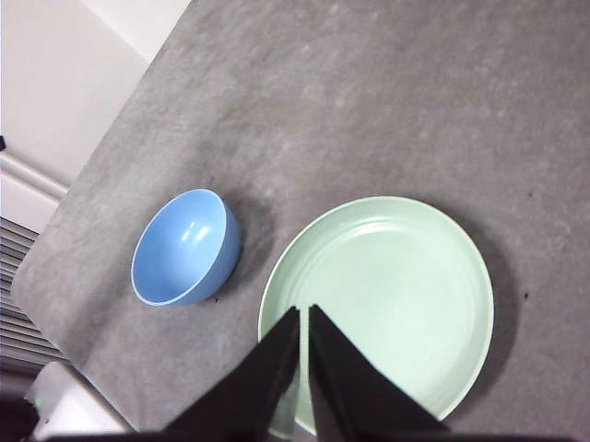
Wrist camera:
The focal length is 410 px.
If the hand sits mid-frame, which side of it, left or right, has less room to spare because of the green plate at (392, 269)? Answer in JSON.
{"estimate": "right"}
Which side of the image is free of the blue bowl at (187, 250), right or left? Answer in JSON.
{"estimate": "right"}
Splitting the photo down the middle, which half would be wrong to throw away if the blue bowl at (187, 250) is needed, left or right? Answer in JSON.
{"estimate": "left"}
